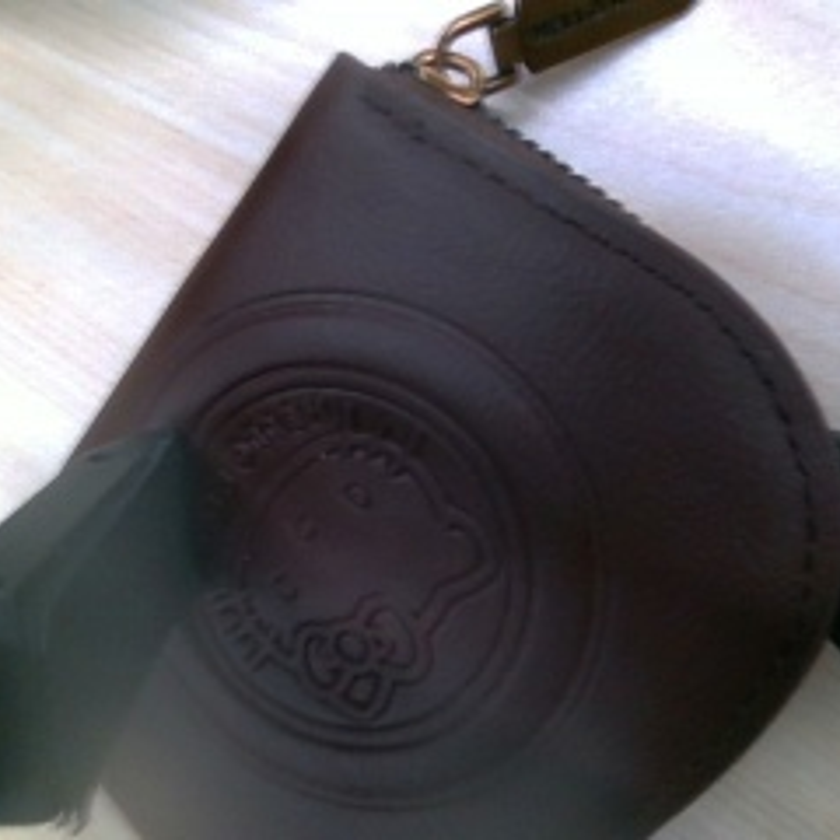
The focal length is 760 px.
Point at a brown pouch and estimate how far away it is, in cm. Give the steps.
Location: (498, 638)
Edge pixels: (136, 357), (733, 755)
Span in pixels = sqrt((733 - 136)^2 + (755 - 357)^2) = 718 px
Actual span: about 8.4 cm
Distance from the camera = focal length * actual span / span in pixels = 760 * 8.4 / 718 = 8.9 cm
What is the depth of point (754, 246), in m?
0.095
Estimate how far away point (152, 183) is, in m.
0.118
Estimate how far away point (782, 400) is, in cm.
7.4
